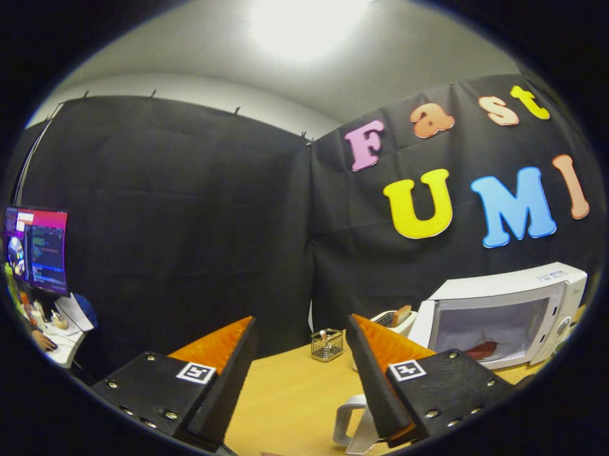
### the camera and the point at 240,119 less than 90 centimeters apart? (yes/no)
no

